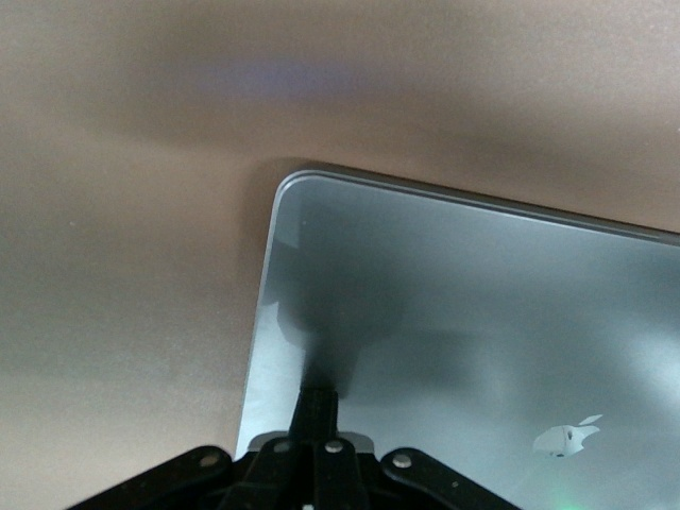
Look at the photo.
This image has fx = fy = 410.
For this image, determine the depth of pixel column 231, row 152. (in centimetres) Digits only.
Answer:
11.2
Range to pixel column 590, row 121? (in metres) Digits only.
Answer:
0.118
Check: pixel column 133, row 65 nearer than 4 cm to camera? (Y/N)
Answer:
N
